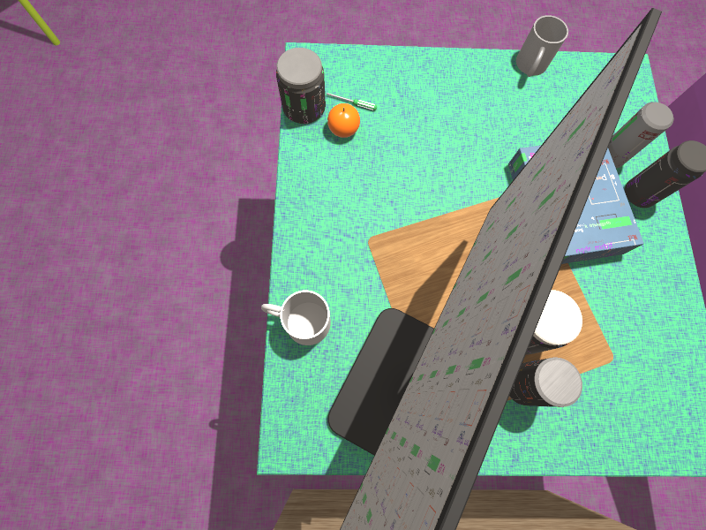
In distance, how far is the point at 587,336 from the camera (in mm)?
739

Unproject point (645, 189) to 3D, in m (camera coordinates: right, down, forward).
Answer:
(0.513, -0.132, 0.768)

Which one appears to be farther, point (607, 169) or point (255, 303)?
point (255, 303)

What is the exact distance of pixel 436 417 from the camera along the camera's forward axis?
14.01 inches

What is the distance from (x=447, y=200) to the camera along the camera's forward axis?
806 millimetres

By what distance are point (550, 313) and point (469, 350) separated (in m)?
0.33

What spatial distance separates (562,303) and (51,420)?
1499 millimetres

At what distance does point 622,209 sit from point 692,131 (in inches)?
19.02

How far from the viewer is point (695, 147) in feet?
2.28

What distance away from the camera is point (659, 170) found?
72.9 cm

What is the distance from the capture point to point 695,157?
0.69 m

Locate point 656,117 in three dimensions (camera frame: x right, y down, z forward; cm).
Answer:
(49.4, -24.1, 71.4)

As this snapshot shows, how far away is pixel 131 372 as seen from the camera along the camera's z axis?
1.41 metres

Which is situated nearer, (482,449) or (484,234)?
(482,449)

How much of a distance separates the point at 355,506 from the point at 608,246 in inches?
22.27

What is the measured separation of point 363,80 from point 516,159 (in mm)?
339

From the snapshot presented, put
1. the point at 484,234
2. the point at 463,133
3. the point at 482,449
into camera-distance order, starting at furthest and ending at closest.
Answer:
the point at 463,133
the point at 484,234
the point at 482,449

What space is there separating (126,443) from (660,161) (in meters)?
1.54

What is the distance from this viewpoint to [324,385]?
0.70 meters

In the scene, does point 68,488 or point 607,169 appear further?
point 68,488

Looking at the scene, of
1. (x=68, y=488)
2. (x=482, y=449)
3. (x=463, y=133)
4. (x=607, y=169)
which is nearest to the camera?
(x=482, y=449)

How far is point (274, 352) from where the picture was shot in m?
0.72

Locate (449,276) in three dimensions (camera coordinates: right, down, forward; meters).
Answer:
(0.168, 0.019, 0.763)
